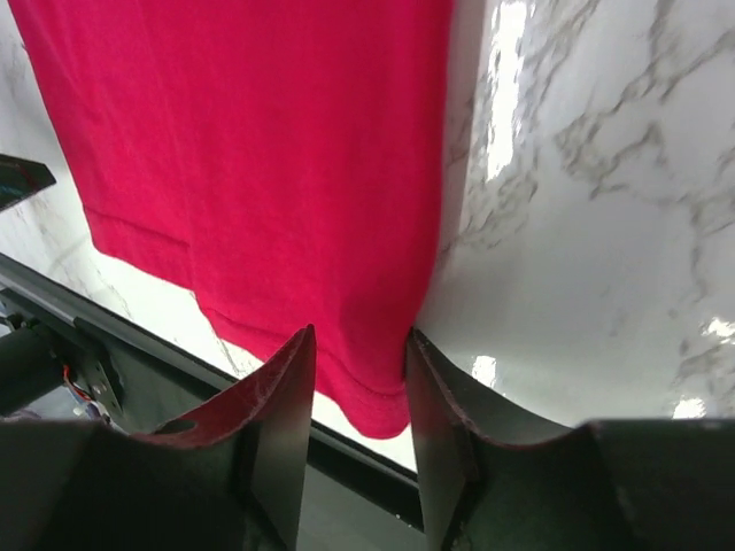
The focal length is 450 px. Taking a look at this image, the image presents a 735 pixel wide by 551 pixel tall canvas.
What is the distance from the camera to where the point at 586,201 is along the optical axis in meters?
0.101

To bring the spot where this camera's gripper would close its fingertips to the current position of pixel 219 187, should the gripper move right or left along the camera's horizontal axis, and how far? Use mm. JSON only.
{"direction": "left", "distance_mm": 54}

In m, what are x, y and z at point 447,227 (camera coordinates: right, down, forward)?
(0.023, -0.014, 0.125)

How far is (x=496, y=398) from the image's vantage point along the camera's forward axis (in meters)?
0.088

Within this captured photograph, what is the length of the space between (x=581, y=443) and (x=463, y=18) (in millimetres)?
95

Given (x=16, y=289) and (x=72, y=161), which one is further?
(x=16, y=289)

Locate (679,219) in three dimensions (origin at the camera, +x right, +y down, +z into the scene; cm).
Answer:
(6.5, -1.2, 9.2)

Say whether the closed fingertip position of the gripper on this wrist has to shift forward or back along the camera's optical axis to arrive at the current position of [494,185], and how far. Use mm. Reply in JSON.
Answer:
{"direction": "back", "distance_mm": 37}

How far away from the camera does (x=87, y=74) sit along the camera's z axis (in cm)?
19.1

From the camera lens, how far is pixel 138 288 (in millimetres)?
267

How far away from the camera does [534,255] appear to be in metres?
0.114

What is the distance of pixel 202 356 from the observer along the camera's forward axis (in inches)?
10.11

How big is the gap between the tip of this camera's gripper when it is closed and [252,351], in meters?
0.083

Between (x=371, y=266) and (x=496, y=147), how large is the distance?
53 mm

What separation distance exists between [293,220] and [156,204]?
0.290ft

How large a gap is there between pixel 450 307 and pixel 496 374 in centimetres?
2.6

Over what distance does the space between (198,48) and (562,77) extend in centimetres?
11.5

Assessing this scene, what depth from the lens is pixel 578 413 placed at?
0.127 m

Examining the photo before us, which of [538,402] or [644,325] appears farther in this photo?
[538,402]

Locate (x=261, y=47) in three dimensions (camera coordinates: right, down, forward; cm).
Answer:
(-3.0, -6.7, 13.0)

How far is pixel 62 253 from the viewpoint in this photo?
0.317 m

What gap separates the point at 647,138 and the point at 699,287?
0.034 meters

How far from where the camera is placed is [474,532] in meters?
0.065

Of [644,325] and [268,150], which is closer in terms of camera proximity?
[644,325]

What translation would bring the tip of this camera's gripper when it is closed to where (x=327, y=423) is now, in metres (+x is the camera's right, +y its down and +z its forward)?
(-0.016, 0.048, 0.061)

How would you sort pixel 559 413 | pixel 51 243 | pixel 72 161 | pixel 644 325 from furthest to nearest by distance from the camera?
pixel 51 243
pixel 72 161
pixel 559 413
pixel 644 325

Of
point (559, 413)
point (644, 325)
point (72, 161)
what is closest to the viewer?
point (644, 325)
